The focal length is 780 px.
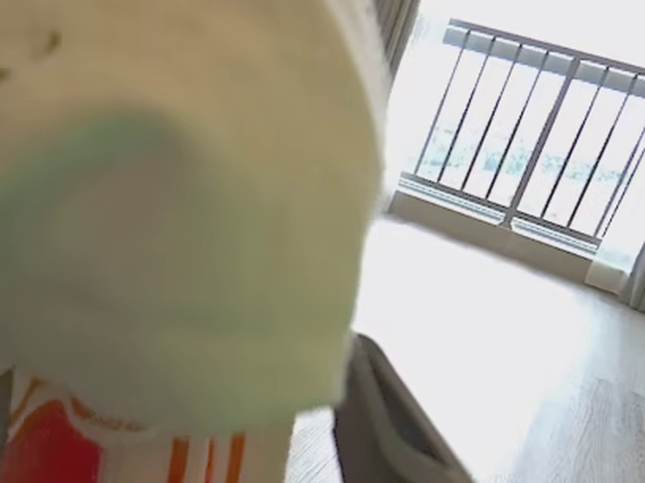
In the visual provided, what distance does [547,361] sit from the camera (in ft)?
7.667

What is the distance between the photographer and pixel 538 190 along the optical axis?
12.398 feet

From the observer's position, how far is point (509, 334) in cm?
247.4

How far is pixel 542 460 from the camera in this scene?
166.7 centimetres

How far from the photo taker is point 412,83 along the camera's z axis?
12.471 feet

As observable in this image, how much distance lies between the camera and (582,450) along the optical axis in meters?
1.792

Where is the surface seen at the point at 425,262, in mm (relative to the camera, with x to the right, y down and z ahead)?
(363, 76, 3021)

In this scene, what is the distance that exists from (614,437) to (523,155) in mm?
2015

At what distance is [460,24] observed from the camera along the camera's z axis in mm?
3761

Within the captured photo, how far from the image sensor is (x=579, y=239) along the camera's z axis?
3.712 metres

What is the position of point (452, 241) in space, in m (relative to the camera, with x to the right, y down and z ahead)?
(0.537, 0.000, 3.543)

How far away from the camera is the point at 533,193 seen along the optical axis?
12.405 feet

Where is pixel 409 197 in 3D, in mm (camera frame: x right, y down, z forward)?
(385, -204, 3769)
